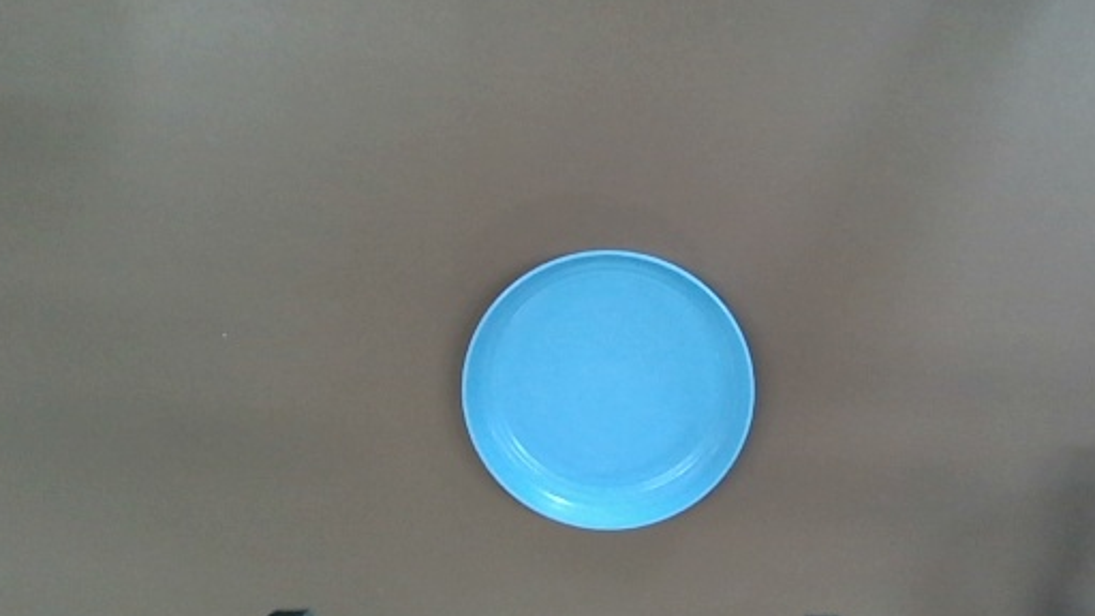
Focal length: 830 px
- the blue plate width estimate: 0.201 metres.
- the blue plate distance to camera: 0.580 metres.
